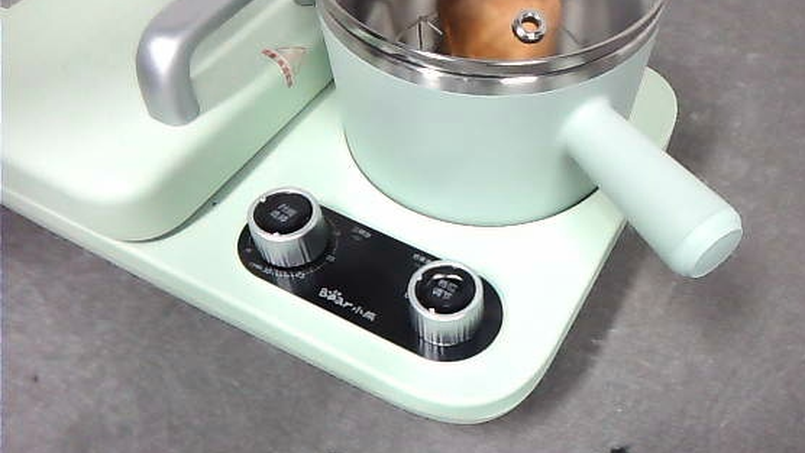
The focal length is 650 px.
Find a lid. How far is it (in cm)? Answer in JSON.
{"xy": [449, 31], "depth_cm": 31.5}
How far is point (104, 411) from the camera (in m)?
0.33
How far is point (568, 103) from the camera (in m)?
0.27
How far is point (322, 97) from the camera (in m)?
0.37
